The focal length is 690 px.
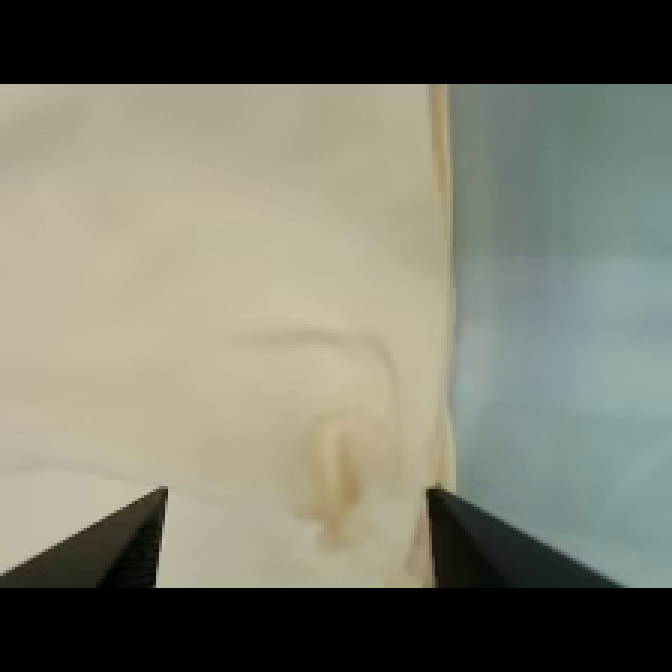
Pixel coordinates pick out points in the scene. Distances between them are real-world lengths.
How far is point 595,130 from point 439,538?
10.8cm

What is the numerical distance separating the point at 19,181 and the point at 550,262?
6.75 inches

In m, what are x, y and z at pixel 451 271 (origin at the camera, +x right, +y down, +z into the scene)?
(0.044, -0.028, 0.188)

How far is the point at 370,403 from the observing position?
21.4 centimetres

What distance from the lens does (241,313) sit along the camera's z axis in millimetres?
219

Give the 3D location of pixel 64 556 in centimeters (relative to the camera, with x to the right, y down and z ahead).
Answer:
(-4.8, 3.9, 14.5)

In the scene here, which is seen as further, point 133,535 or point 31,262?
point 31,262

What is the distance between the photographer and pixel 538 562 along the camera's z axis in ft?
0.47

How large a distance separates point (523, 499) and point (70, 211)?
17.5 centimetres

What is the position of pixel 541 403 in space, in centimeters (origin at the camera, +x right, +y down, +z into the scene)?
(7.1, 0.9, 19.5)

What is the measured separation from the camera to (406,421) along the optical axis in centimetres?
21.6

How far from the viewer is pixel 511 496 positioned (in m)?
0.21

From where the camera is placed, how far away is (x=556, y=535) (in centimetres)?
21.3

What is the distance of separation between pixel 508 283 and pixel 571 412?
4.2cm

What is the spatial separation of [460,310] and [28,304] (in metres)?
0.15

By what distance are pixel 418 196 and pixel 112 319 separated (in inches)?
4.54

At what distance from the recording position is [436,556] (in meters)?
0.19

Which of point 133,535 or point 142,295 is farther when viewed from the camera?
point 142,295

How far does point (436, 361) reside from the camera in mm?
204

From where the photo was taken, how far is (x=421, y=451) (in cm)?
21.9
